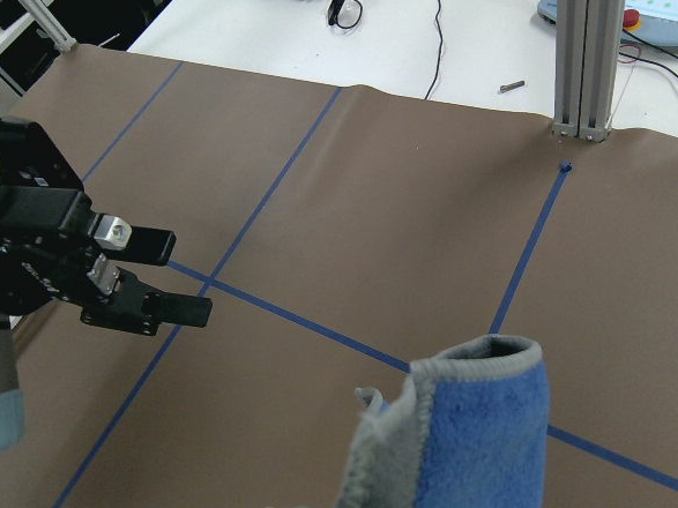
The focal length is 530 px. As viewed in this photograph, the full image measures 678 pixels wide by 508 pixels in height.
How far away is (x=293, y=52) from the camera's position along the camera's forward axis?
1188 millimetres

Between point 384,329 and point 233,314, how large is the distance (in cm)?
21.7

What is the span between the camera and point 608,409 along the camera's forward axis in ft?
1.733

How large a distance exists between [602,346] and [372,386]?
0.253 m

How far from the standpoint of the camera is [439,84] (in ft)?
3.262

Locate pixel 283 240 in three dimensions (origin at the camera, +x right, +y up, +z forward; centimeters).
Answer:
(-8.1, 1.9, 77.8)

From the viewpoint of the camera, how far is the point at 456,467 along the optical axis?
17.1 centimetres

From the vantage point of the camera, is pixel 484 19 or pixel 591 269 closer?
pixel 591 269

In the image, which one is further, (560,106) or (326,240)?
(326,240)

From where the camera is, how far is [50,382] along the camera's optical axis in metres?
0.777

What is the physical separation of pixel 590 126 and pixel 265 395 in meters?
0.531

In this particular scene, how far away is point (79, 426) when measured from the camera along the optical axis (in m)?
0.720

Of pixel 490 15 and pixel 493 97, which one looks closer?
pixel 493 97

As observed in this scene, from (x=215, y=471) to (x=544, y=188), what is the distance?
1.753 ft

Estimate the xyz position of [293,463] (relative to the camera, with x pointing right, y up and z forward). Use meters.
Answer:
(-0.051, -0.237, 0.602)

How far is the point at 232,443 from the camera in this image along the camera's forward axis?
2.091ft

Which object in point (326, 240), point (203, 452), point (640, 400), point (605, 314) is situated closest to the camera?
point (640, 400)

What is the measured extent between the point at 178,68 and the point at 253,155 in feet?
1.166

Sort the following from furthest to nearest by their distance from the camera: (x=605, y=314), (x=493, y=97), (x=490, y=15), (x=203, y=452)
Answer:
(x=490, y=15), (x=493, y=97), (x=203, y=452), (x=605, y=314)

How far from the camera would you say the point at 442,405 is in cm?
16.6

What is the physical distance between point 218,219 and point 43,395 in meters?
0.356

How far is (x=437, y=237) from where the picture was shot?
697 millimetres

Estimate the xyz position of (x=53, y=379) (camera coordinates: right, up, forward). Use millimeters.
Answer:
(-414, -182, 779)
